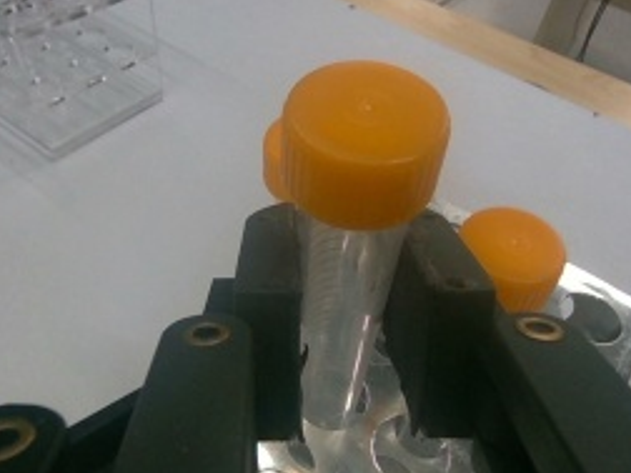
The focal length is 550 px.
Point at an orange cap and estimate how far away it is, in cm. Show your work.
Position in the image: (514, 244)
Endpoints: (494, 208), (547, 299)
Size in pixels = √((547 − 494)² + (299 − 208)²) = 105 px
Real size ≈ 2.0 cm
Depth = focal length × real size / size in pixels = 550 × 2.0 / 105 = 10.5 cm
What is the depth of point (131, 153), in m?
0.301
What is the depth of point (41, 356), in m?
0.218
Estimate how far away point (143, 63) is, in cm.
32.3
